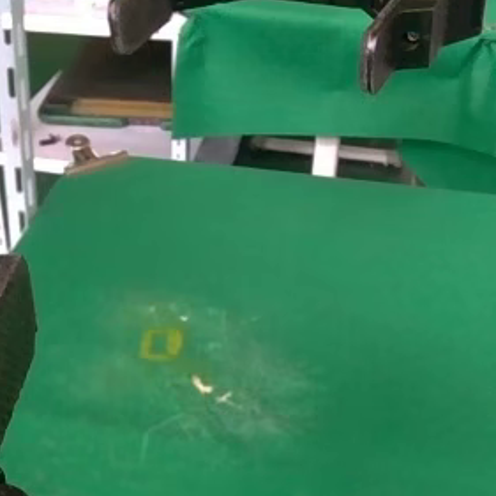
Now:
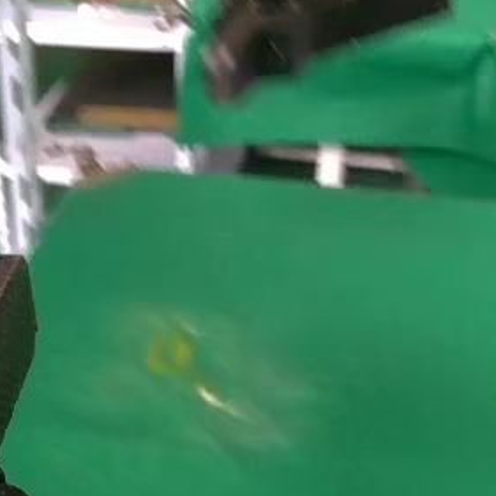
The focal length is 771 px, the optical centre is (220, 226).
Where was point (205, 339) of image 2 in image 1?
[200, 331]
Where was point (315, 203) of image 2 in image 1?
[309, 195]
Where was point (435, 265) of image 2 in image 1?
[429, 258]
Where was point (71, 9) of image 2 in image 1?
out of view
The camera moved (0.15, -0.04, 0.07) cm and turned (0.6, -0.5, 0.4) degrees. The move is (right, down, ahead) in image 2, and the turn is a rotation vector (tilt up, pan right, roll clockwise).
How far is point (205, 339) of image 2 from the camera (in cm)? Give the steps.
Match in image 1: (200, 331)
Lens distortion: small
With the camera's turn undone = (200, 331) rotated by (-0.6, 0.5, -0.4) degrees = (207, 339)
Shift in x = 207 - 205 = 2 px, too small to triangulate
Estimated depth ~ 59.9 cm
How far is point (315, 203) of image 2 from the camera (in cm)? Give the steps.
Match in image 1: (309, 195)
Lens distortion: small
With the camera's turn undone = (309, 195) rotated by (-0.6, 0.5, -0.4) degrees = (316, 202)
Shift in x = 316 - 315 = 1 px, too small to triangulate
Estimated depth ~ 77.0 cm
